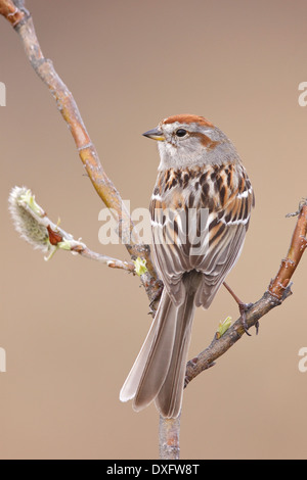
What does the bird perched on branch measure across? Reply in plain English.
It's about 0.041 m across.

The bird perched on branch, length end to end? Reply in plain English.
I'd guess 0.137 m.

Depth of the bird perched on branch from the viewer? Reply in plain English.
Looks like 0.405 m.

